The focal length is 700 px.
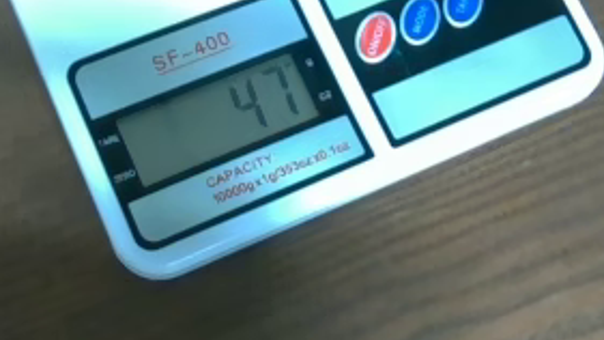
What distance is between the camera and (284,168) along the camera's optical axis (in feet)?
0.62

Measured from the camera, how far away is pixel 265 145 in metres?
0.19

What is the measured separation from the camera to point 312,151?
0.629ft

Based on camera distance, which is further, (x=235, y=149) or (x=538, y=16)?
(x=538, y=16)

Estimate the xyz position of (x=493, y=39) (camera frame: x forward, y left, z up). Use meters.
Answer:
(0.211, -0.054, 0.037)

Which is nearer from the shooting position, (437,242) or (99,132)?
(99,132)

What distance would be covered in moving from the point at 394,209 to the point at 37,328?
105 mm

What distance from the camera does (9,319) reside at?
0.587ft

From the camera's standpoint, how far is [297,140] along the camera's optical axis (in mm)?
192

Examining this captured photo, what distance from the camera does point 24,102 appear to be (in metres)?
0.20

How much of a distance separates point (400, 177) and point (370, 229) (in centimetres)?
1.8

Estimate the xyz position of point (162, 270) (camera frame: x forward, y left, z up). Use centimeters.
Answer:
(17.6, 3.6, -2.6)

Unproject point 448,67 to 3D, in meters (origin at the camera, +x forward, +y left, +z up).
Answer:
(0.206, -0.041, 0.029)

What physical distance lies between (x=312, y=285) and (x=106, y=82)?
3.11 inches

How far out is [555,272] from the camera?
0.20 meters

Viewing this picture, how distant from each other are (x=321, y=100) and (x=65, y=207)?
0.256 ft

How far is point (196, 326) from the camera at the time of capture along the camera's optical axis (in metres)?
0.18

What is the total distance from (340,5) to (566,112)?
0.257ft

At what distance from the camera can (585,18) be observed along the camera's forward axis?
21.8 cm

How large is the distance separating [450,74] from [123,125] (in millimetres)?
93

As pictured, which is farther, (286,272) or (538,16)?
(538,16)
